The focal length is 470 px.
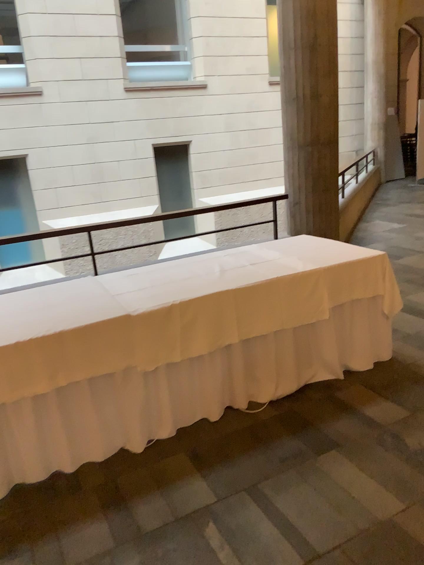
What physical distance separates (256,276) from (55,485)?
149 cm

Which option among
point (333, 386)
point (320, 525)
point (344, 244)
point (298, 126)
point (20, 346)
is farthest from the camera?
point (298, 126)

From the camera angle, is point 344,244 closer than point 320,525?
No

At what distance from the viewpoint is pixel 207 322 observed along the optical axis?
2506 mm

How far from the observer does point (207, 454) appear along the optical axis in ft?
7.71

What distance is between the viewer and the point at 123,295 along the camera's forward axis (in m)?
2.56

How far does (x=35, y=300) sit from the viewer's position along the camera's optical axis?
261 cm

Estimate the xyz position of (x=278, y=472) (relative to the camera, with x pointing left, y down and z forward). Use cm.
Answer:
(-31, 92, 218)

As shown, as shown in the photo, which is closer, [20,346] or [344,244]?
[20,346]

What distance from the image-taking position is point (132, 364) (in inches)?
92.4

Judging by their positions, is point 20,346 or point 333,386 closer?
point 20,346

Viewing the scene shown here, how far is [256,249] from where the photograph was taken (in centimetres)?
340

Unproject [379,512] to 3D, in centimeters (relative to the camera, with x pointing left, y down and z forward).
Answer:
(-69, 96, 191)

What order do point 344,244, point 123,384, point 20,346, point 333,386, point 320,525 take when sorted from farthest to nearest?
1. point 344,244
2. point 333,386
3. point 123,384
4. point 20,346
5. point 320,525

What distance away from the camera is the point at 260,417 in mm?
2627

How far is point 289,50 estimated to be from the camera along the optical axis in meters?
4.26

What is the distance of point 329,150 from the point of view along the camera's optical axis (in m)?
4.46

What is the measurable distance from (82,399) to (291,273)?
1331mm

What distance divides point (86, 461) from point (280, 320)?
1284mm

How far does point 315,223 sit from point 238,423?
257 centimetres

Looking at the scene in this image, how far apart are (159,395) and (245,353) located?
54cm

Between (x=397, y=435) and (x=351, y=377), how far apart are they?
0.65 meters

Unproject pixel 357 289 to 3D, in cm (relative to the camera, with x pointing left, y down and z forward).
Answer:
(-92, 8, 293)
